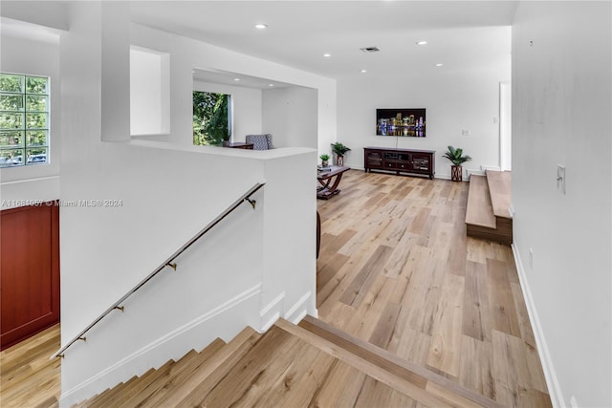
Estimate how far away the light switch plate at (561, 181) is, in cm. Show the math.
Opposite edges: (561, 165), (562, 193)
True size ≈ 14.0 cm
Size in the image = √((562 − 561)² + (193 − 165)²) = 28 px
Focal length ≈ 340 px
Depth = focal length × true size / size in the image = 340 × 14.0 / 28 = 170.0 cm
